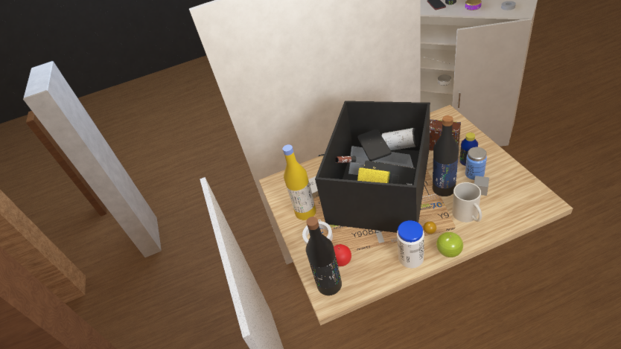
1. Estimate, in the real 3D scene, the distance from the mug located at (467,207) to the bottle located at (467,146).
0.26 m
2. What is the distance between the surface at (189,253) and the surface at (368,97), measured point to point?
1.51 m
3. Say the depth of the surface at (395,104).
1.51 m
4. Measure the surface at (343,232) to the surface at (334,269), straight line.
0.24 m
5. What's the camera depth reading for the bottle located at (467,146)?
1.48 m
